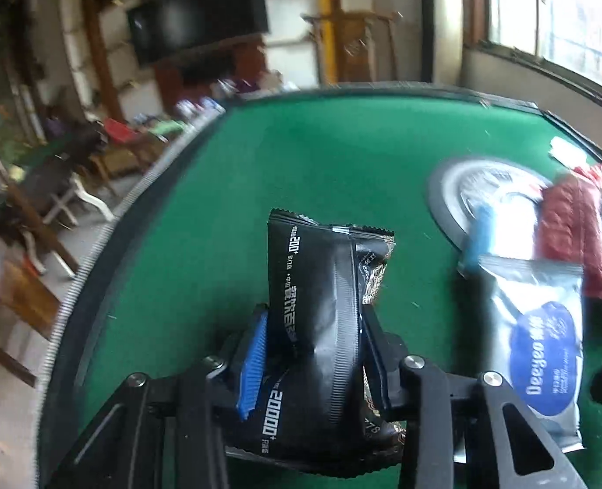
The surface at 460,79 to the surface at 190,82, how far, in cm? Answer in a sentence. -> The real-world distance between the surface at 460,79 and the surface at 190,82 is approximately 238.3 cm.
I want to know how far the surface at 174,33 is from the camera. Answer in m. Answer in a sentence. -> From the lens, the surface at 174,33 is about 1.713 m away.
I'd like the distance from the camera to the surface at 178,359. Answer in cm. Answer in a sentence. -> From where the picture was taken, the surface at 178,359 is about 14.4 cm away.
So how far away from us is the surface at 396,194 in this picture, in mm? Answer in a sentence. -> The surface at 396,194 has a depth from the camera of 231 mm.
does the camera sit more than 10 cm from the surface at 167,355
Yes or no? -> Yes
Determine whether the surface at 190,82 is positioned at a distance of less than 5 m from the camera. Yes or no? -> Yes
